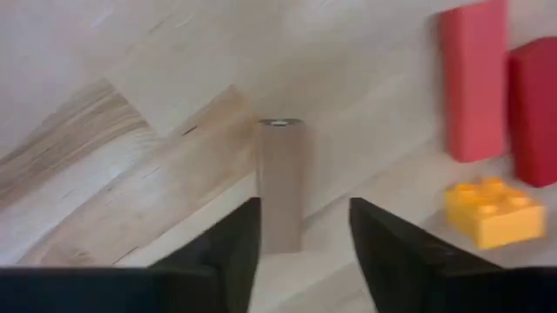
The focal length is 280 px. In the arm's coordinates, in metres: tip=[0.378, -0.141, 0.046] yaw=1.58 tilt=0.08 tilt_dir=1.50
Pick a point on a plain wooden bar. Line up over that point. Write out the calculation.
Plain wooden bar: pixel (281, 131)
Where the gripper would land: (295, 171)
Error right in the picture ≈ -0.007 m
Error up in the picture ≈ 0.021 m
Picture right, in the arm's axes = (cos(yaw), sin(yaw)) = (cos(1.58), sin(1.58)) = (-0.009, 1.000)
Picture up, in the arm's axes = (-sin(yaw), cos(yaw)) = (-1.000, -0.009)
Move = error right · picture right + error up · picture up = -0.007 · (-0.009, 1.000) + 0.021 · (-1.000, -0.009) = (-0.021, -0.007) m
New position = tip + move = (0.378, -0.141) + (-0.021, -0.007) = (0.357, -0.148) m
Distance to move = √((-0.021)² + (-0.007)²) = 0.022 m
Already lined up (within 0.02 m)? 0.022 ≥ 0.02, so no
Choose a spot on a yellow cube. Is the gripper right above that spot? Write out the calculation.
Yellow cube: pixel (493, 213)
Where the gripper would land: (295, 171)
Error right in the picture ≈ 0.098 m
Error up in the picture ≈ -0.019 m
Picture right, in the arm's axes = (cos(yaw), sin(yaw)) = (cos(1.58), sin(1.58)) = (-0.009, 1.000)
Picture up, in the arm's axes = (-sin(yaw), cos(yaw)) = (-1.000, -0.009)
Move = error right · picture right + error up · picture up = 0.098 · (-0.009, 1.000) + (-0.019) · (-1.000, -0.009) = (0.018, 0.098) m
New position = tip + move = (0.378, -0.141) + (0.018, 0.098) = (0.396, -0.043) m
Distance to move = √(0.018² + 0.098²) = 0.100 m
Lined up (within 0.02 m)? 0.100 ≥ 0.02, so no
